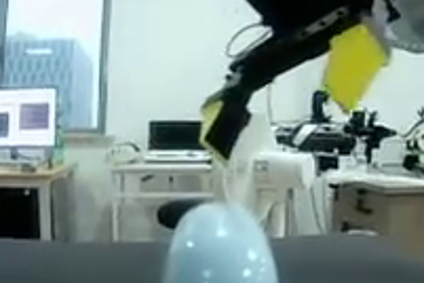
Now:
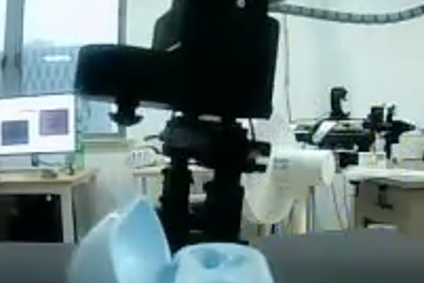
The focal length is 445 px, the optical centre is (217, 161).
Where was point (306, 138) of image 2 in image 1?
[287, 140]
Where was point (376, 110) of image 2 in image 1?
[358, 115]
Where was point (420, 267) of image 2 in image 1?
[404, 272]
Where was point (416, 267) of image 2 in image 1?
[400, 272]
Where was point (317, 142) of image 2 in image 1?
[297, 145]
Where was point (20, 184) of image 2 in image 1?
out of view
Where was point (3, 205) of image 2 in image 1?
out of view
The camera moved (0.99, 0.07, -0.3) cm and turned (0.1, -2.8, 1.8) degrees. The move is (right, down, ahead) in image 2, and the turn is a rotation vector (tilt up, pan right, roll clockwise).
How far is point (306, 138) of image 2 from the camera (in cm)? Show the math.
In image 1: (287, 140)
Lens distortion: small
Corrected for the turn = (287, 140) rotated by (-0.1, 2.8, -1.8) degrees = (309, 138)
Parallax in x = 309 - 306 = 3 px, too small to triangulate
Depth ~ 170.9 cm
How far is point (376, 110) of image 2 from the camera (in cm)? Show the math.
In image 1: (358, 115)
Lens distortion: too large to triangulate
Depth ~ 172.1 cm
